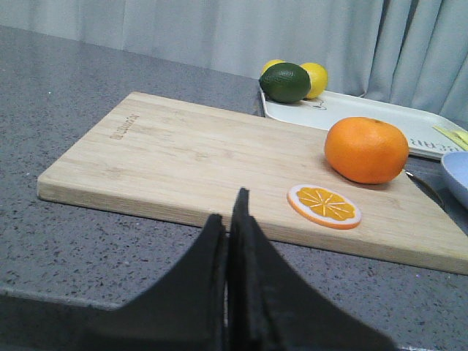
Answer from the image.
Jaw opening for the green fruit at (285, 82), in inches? 2.9 in, roughly.
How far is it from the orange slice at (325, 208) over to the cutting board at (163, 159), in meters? 0.140 m or so.
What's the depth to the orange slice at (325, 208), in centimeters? The depth is 27.8 cm.
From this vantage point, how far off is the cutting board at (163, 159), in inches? About 12.1 in.
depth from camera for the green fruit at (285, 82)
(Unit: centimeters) I'd say 58.1 cm.
